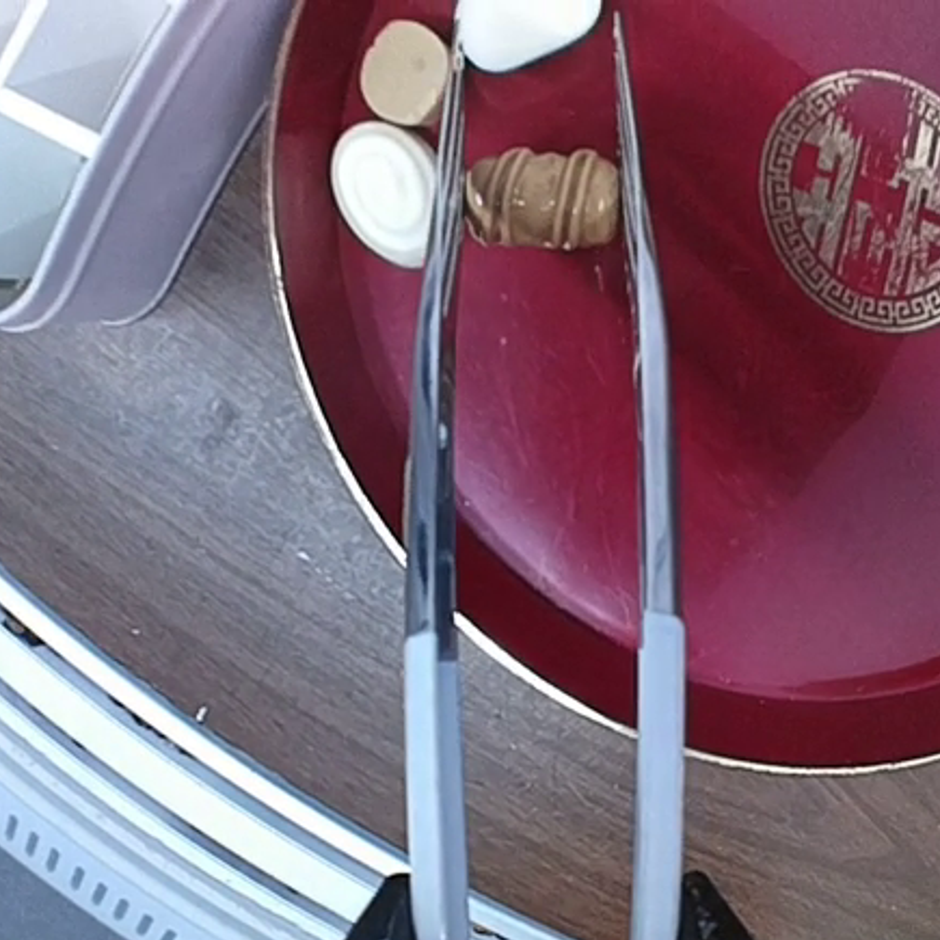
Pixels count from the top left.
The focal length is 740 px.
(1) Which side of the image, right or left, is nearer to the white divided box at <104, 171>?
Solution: Left.
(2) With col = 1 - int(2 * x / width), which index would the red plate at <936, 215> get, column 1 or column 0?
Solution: Column 0.
